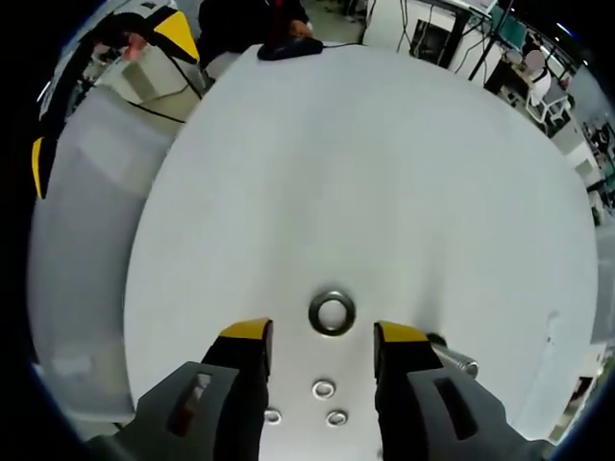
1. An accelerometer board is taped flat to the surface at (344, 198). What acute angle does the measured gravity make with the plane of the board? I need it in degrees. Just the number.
90
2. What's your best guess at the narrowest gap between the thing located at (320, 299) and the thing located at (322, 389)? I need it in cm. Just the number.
4
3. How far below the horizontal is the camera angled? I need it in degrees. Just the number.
74
